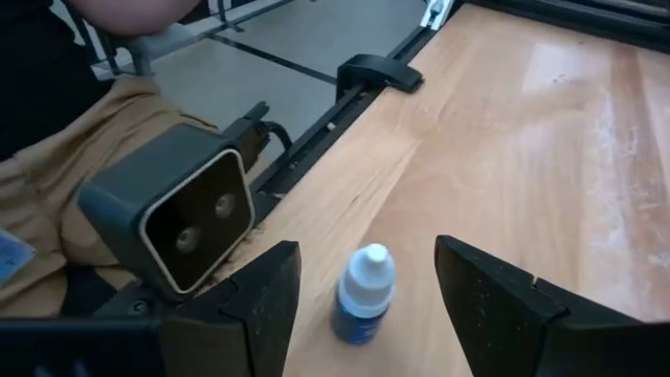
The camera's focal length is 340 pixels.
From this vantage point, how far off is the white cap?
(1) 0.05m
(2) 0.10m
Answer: (2)
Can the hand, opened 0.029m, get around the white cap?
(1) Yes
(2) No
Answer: (1)
